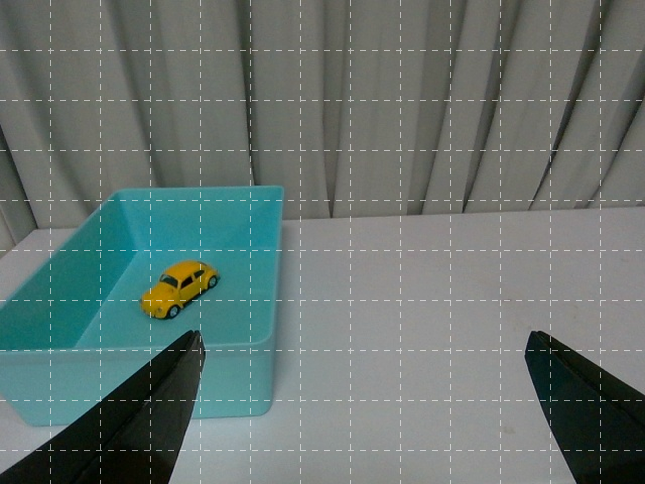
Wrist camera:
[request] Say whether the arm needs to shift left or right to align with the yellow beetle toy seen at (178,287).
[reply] Left.
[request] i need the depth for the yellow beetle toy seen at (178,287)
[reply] About 456 mm.
